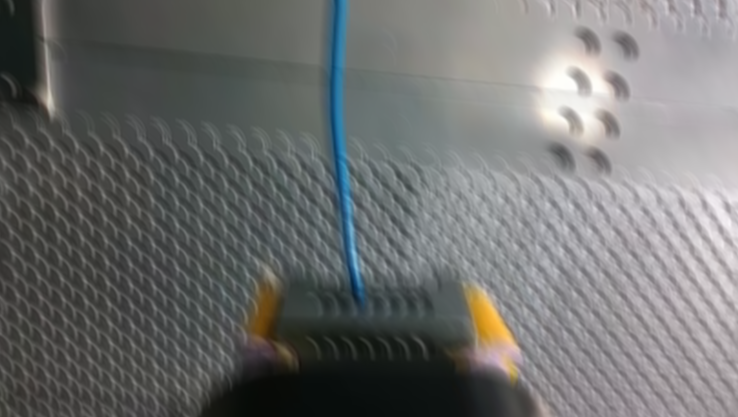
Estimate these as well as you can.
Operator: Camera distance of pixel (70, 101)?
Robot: About 43.6 cm from the camera.
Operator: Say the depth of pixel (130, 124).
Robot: The camera is 44.2 cm from pixel (130, 124).
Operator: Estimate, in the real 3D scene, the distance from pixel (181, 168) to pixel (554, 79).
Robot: Around 31.0 cm, point to point.
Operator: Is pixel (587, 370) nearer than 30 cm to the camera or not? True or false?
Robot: False
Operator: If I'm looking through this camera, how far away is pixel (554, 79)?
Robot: Roughly 43.9 cm from the viewpoint.
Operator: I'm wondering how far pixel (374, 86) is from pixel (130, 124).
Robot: Around 19.8 cm.
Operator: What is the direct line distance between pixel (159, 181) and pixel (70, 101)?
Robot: Around 9.0 cm.
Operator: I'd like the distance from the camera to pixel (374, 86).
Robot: About 43.7 cm.
